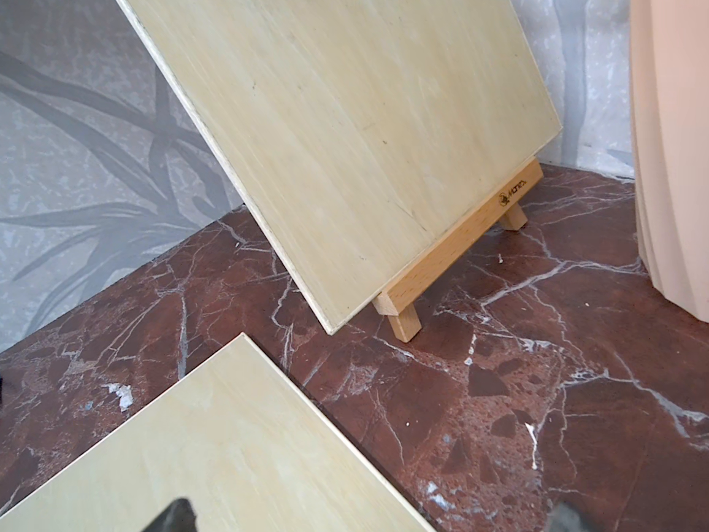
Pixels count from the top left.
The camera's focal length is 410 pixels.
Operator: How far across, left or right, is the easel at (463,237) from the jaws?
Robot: Right: 7.0 cm
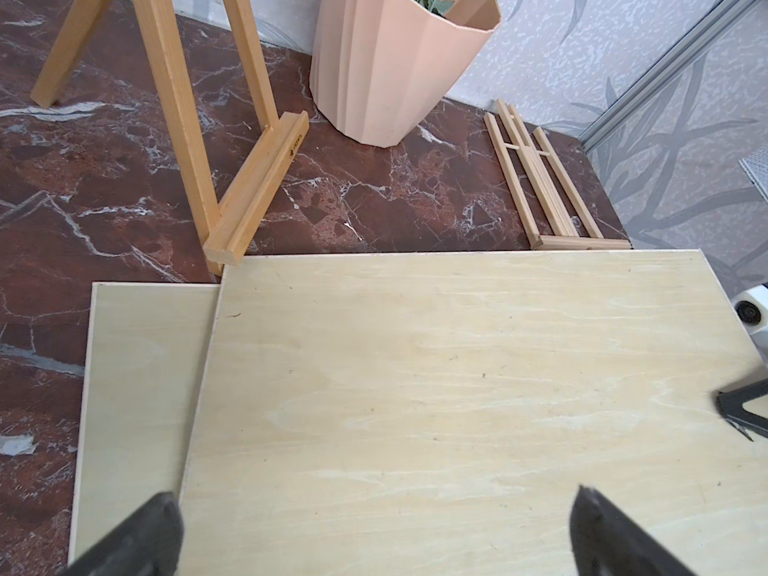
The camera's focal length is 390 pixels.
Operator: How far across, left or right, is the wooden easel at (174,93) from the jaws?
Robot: Left: 12.7 cm
